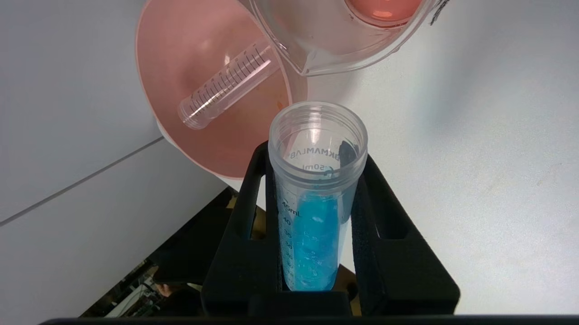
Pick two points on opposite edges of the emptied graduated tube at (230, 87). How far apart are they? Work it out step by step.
Real span ≈ 2.7 cm
Opposite edges: (218, 72), (239, 98)
Apparent span = √((239 − 218)² + (98 − 72)²) = 33 px
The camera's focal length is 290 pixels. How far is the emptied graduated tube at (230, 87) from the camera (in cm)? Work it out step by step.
Distance from the camera = focal length × real span ÷ apparent span = 290 × 2.7 ÷ 33 = 23.7 cm
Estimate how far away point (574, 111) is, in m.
0.177
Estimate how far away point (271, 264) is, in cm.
7.3
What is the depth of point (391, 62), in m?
0.216
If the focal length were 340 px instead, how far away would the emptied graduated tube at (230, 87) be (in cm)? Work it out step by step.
Distance from the camera = focal length × real span ÷ apparent span = 340 × 2.7 ÷ 33 = 27.8 cm
